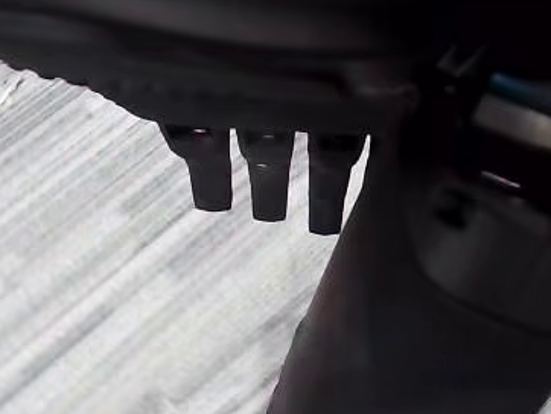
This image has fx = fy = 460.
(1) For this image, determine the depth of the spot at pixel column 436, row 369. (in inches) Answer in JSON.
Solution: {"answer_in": 2.5}
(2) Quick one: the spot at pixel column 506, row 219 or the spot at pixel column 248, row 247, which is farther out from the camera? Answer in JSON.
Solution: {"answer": "spot at pixel column 248, row 247"}
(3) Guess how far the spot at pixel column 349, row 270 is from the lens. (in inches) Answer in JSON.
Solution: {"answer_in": 2.7}
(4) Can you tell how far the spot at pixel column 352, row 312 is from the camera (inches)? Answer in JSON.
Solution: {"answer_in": 2.7}
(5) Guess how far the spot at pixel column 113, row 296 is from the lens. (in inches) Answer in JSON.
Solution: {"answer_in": 23.4}
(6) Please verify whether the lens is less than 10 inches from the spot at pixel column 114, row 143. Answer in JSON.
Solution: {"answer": false}
